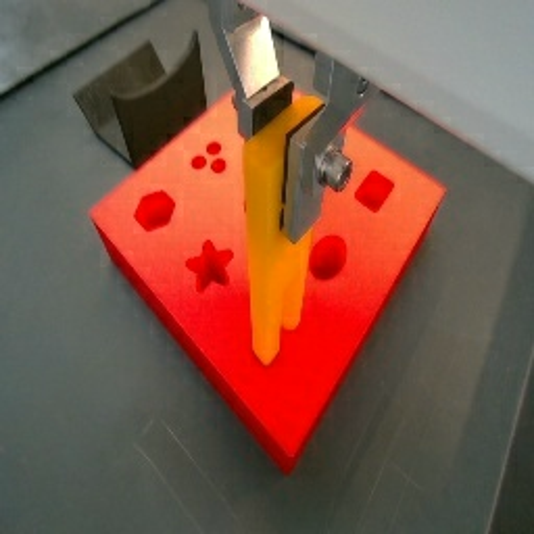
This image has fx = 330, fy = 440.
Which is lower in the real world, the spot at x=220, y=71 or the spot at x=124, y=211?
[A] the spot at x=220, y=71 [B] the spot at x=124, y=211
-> A
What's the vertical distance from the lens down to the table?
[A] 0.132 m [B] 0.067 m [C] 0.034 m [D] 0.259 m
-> D
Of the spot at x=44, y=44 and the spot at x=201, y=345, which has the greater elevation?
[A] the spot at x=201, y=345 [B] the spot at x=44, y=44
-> A
